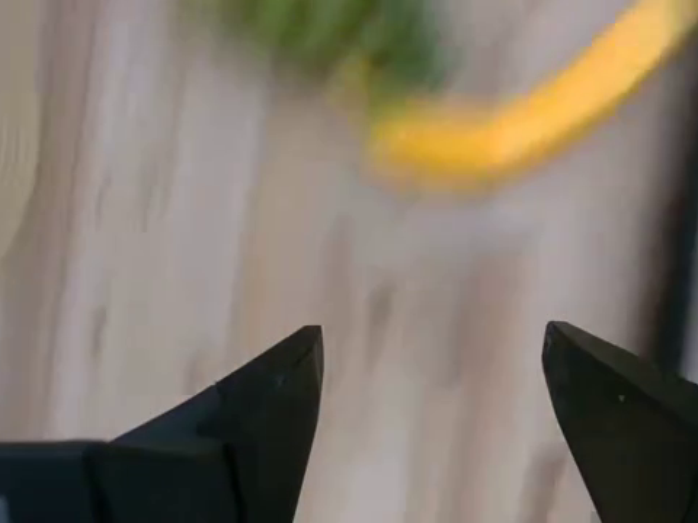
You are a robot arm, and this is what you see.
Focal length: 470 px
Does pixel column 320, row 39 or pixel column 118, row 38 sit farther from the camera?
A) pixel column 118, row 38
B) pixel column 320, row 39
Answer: A) pixel column 118, row 38
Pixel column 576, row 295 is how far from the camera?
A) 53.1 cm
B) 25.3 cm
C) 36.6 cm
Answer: B) 25.3 cm
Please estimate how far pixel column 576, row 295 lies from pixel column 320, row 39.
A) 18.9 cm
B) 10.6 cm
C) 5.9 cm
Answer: A) 18.9 cm
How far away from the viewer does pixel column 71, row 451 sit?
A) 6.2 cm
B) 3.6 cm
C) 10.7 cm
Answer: B) 3.6 cm
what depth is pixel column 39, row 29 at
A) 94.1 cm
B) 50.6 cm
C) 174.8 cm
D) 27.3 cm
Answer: D) 27.3 cm
